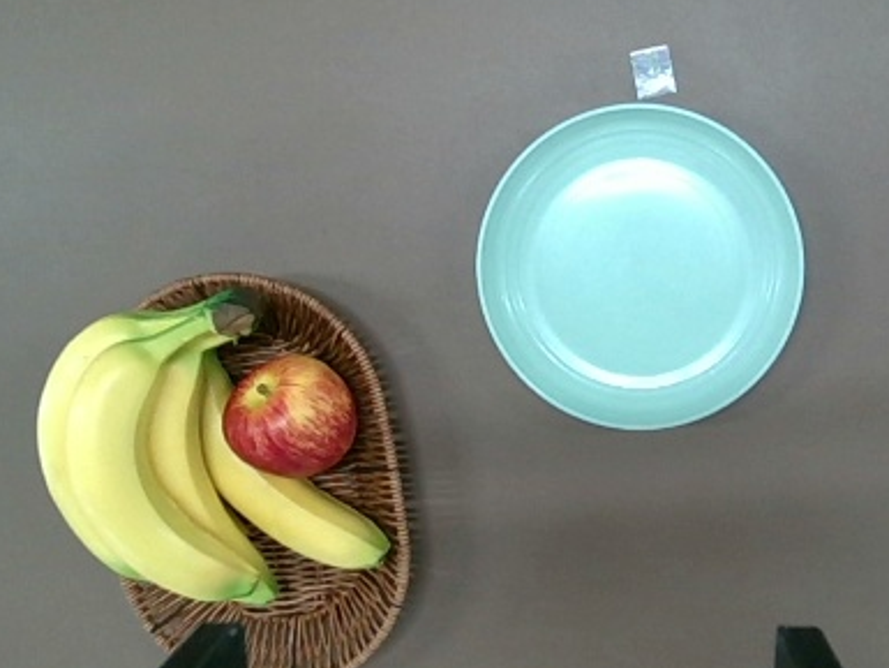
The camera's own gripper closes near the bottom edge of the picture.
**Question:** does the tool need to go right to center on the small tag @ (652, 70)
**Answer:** yes

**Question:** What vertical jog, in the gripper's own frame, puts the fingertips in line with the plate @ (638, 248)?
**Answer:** 6.3 centimetres up

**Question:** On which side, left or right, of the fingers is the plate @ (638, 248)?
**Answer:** right

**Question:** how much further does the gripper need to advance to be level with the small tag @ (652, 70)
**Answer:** 40.2 centimetres

